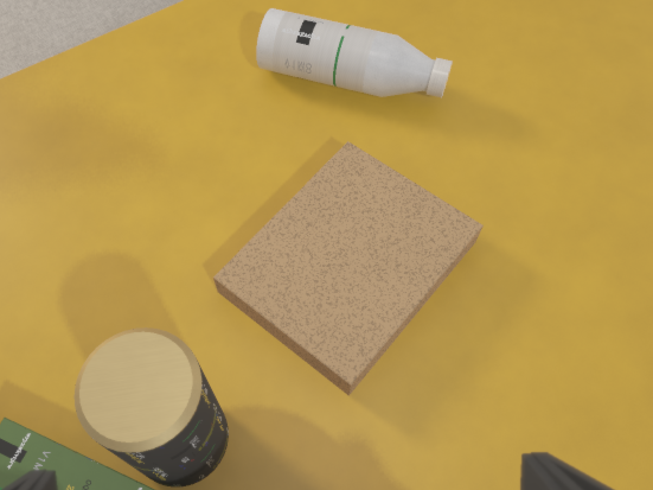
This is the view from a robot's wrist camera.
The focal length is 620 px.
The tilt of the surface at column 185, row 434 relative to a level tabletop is 89 deg.
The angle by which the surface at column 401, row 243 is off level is 0 deg.
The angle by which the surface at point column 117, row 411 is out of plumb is 90 deg.
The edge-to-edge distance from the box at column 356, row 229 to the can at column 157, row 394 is 63 mm.
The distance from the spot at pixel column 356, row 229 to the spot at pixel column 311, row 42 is 175 mm.
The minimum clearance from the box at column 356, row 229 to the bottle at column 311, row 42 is 62 mm.
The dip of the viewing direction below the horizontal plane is 60 deg.
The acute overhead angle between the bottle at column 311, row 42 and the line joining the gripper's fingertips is 22 deg.
